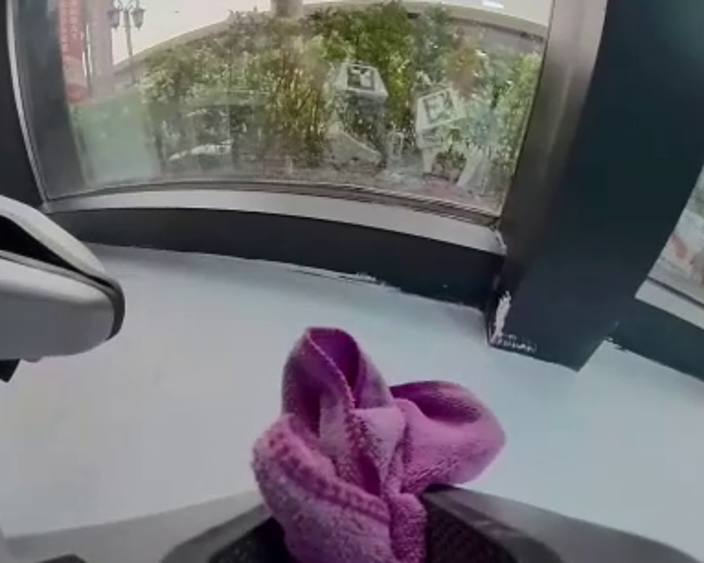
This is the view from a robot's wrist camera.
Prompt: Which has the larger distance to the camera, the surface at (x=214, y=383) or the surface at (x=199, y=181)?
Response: The surface at (x=199, y=181).

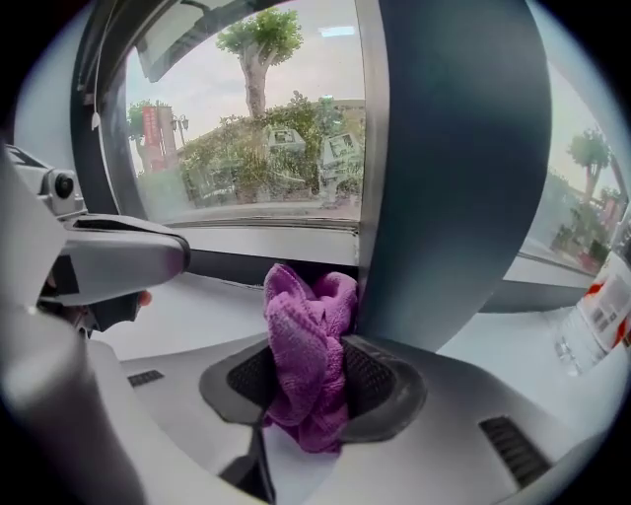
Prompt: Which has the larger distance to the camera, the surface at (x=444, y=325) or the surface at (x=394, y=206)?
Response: The surface at (x=444, y=325).

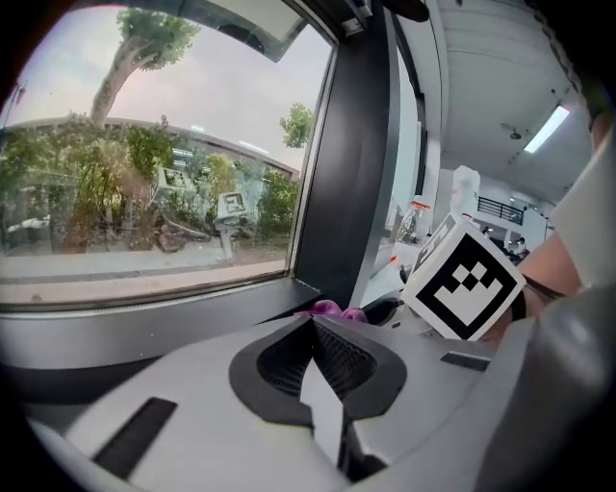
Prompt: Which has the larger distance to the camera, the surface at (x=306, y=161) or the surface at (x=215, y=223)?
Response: The surface at (x=306, y=161).

